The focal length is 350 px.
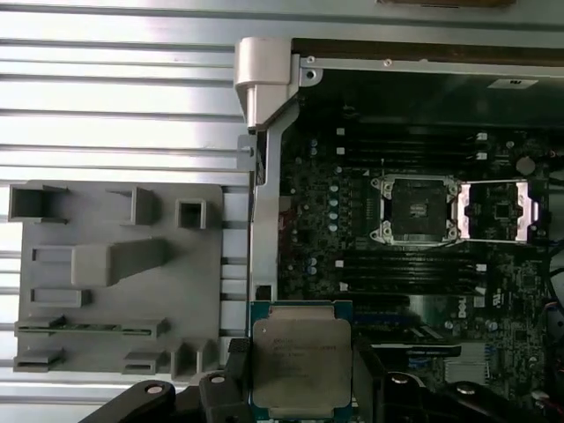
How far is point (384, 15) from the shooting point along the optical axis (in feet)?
1.310

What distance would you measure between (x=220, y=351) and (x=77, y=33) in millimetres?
393

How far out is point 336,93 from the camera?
28.4 cm

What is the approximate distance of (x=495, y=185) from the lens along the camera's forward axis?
37.1 centimetres

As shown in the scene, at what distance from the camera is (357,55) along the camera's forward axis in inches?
8.79

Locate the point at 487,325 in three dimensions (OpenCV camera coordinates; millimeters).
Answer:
(221, 118, 370)

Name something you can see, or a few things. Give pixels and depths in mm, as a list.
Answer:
- cpu [301,363]: 149 mm
- metal load plate [498,212]: 372 mm

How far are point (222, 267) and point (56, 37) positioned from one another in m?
0.323

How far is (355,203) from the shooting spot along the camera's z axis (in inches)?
14.35

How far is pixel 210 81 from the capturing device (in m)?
0.394

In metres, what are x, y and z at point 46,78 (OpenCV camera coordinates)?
(-0.265, -0.155, 0.392)

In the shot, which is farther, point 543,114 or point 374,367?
point 543,114

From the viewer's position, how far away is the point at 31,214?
1.197 feet

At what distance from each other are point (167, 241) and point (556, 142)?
0.448m

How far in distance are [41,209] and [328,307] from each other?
1.186ft

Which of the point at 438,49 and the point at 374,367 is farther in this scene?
the point at 438,49

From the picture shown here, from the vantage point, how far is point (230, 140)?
39.3 centimetres

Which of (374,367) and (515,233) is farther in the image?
(515,233)
